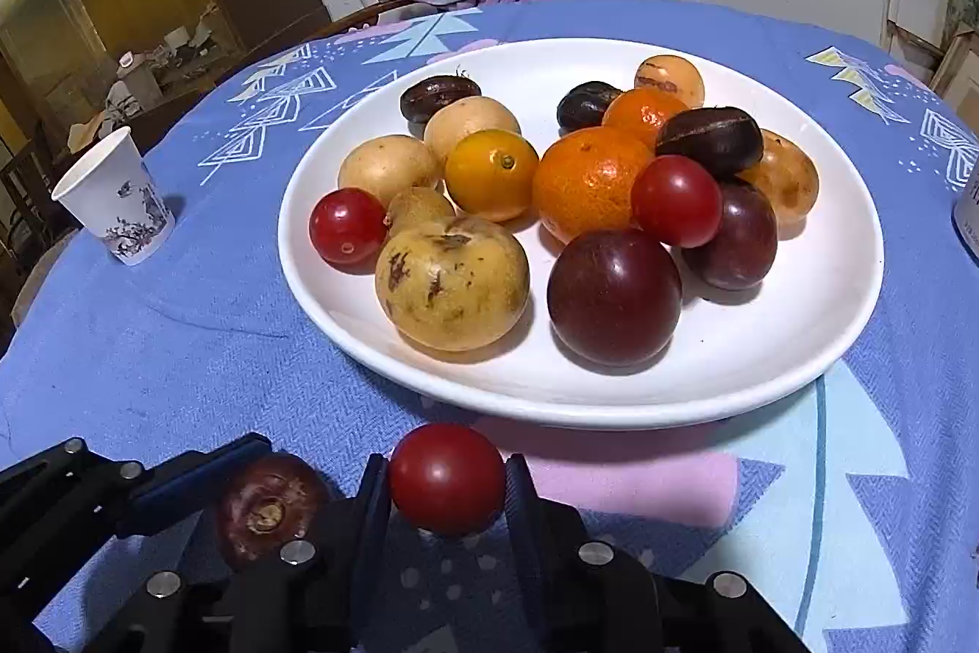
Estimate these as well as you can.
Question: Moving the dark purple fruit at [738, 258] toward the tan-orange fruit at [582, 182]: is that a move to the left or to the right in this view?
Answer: left

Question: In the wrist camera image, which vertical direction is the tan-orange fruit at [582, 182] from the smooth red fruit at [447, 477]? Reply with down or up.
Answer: up

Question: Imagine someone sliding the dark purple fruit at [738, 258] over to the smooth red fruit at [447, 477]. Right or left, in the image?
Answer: left

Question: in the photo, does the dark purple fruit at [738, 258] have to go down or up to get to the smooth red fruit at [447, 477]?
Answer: down

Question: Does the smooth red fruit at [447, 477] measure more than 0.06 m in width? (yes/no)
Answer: No.

